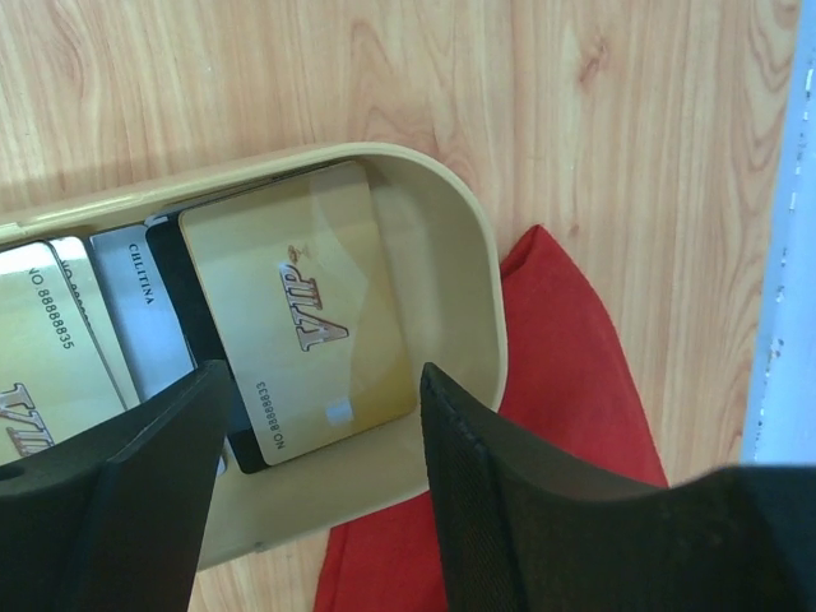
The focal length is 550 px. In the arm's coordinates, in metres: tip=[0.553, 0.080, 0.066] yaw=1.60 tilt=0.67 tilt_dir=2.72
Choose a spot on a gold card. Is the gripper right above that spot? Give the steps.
Gold card: pixel (283, 242)
Where the gripper would land: (301, 352)
Offset right in the picture ≈ -0.005 m
Offset up in the picture ≈ 0.033 m
Picture right, in the arm's axes = (cos(yaw), sin(yaw)) = (cos(1.60), sin(1.60)) = (-0.029, 1.000)
Picture up, in the arm's axes = (-sin(yaw), cos(yaw)) = (-1.000, -0.029)
Move = offset right × picture right + offset up × picture up = -0.005 × (-0.029, 1.000) + 0.033 × (-1.000, -0.029) = (-0.033, -0.006) m
New position = tip + move = (0.553, 0.080) + (-0.033, -0.006) = (0.520, 0.074) m
Distance to move = √((-0.033)² + (-0.006)²) = 0.034 m
Lined up (within 0.02 m)? 0.034 ≥ 0.02, so no
